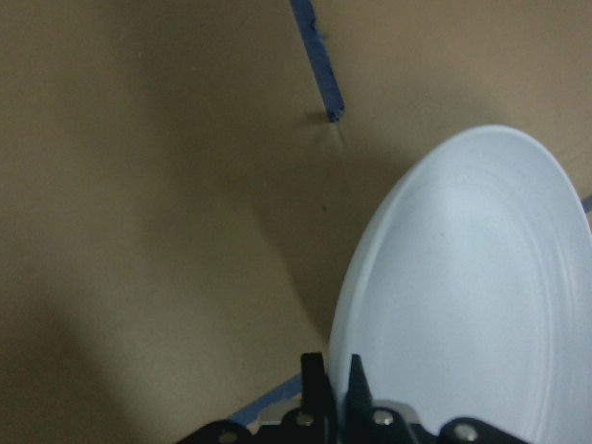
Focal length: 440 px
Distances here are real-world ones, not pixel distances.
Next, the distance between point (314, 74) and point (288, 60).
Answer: about 1.4 centimeters
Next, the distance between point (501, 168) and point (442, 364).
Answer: about 9.7 centimeters
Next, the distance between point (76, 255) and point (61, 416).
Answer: about 7.1 centimeters
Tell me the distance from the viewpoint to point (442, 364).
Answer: about 21.0 centimeters
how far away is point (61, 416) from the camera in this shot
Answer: about 19.0 centimeters
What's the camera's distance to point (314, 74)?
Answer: about 21.0 centimeters
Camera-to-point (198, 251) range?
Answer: about 20.2 centimeters
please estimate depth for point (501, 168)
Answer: about 21.3 centimeters
